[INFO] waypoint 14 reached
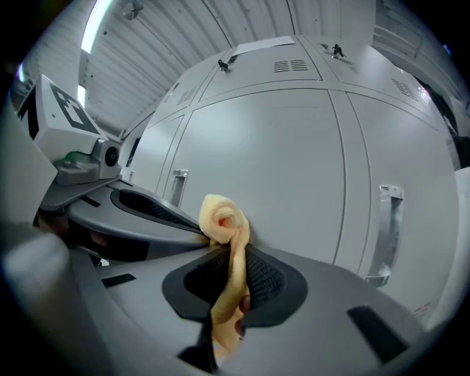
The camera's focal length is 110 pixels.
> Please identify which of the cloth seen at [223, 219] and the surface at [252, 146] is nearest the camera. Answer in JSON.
{"estimate": "cloth seen at [223, 219]"}
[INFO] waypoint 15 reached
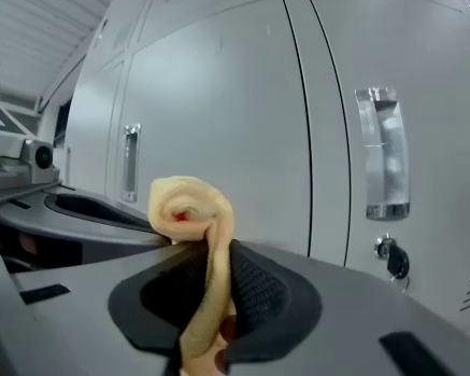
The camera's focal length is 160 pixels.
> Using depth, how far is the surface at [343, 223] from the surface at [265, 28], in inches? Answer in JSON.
{"estimate_in": 8.1}
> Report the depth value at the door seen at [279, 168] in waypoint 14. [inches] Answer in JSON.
{"estimate_in": 4.4}
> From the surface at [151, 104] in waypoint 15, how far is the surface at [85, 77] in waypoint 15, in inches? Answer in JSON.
{"estimate_in": 14.1}
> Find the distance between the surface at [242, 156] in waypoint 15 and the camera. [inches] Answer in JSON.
{"estimate_in": 5.7}
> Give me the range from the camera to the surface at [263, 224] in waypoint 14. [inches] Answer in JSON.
{"estimate_in": 4.2}
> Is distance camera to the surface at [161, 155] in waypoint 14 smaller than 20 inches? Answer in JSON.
{"estimate": true}
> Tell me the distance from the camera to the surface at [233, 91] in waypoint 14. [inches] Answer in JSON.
{"estimate_in": 6.9}
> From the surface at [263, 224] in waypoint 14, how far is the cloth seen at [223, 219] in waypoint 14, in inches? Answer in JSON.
{"estimate_in": 1.6}
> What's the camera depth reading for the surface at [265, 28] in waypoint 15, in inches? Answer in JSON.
{"estimate_in": 4.9}
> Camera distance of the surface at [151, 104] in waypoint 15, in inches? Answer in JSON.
{"estimate_in": 7.1}
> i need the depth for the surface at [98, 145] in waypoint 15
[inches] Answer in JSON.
{"estimate_in": 9.0}
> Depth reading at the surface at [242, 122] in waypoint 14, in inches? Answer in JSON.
{"estimate_in": 5.7}
